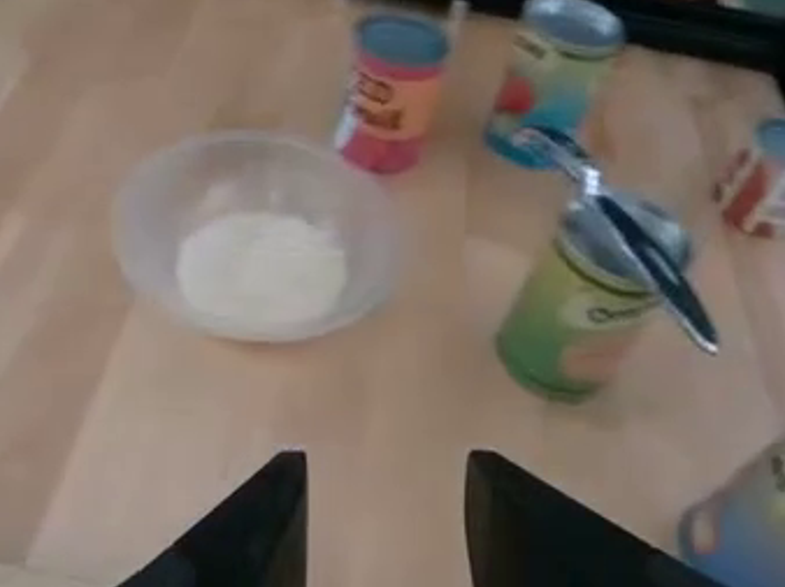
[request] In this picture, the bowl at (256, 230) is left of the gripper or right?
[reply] left
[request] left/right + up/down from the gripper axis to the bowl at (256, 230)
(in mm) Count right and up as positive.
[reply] (-46, -33)
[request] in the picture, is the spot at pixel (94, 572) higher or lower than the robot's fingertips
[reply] lower
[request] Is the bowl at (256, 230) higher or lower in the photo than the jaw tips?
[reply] higher
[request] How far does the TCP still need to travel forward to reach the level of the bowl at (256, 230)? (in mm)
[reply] 358
